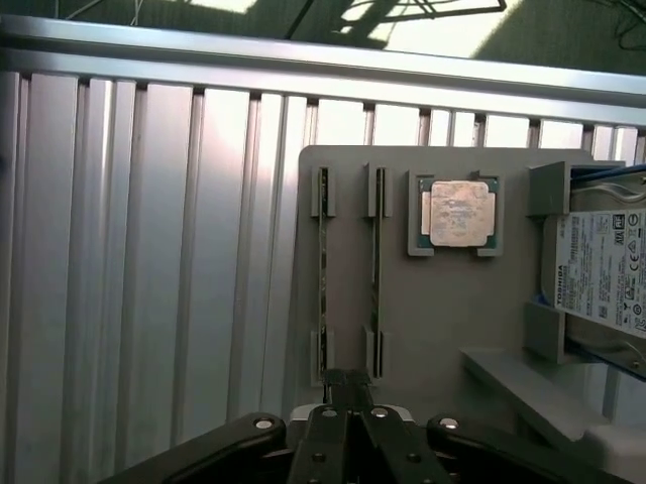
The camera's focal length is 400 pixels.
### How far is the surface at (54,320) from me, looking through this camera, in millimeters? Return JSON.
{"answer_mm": 284}

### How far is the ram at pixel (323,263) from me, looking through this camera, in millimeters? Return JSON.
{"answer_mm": 273}

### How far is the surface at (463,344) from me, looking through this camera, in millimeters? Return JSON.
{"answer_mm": 280}

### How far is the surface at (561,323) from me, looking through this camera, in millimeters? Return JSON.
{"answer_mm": 243}

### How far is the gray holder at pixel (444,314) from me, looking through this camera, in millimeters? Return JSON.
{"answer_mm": 278}

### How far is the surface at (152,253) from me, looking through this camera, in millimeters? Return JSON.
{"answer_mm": 283}

